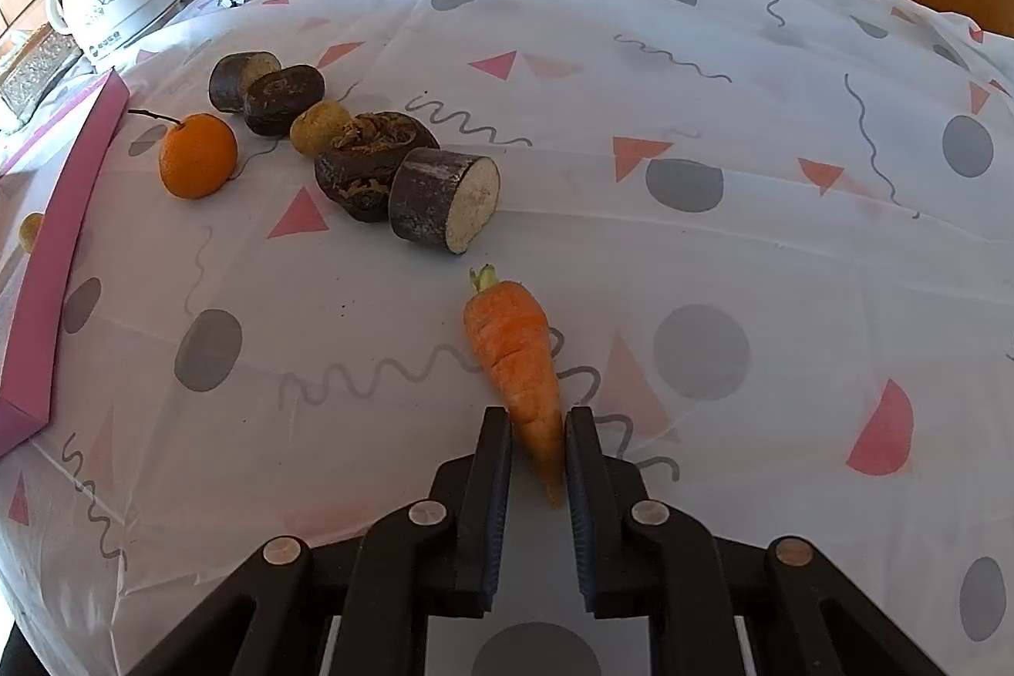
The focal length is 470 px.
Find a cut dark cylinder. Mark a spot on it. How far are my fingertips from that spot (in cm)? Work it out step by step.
Where the fingertips would meet: pixel (540, 425), depth ≈ 12.9 cm
Cut dark cylinder: pixel (441, 200), depth ≈ 13.6 cm
Forward = object depth - fingertip depth = 13.6 - 12.9 = 0.7 cm
Right of the fingertips ≈ -2.9 cm
Down from the fingertips ≈ -6.4 cm
Total distance = √(forward² + right² + down²) = √(0.7² + (-2.9)² + (-6.4)²) = 7.1 cm
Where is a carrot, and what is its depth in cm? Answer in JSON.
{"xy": [506, 322], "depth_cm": 12.6}
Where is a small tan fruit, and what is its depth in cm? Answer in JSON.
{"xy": [313, 131], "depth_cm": 17.0}
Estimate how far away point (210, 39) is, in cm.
26.7
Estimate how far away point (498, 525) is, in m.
0.08
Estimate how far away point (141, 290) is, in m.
0.15
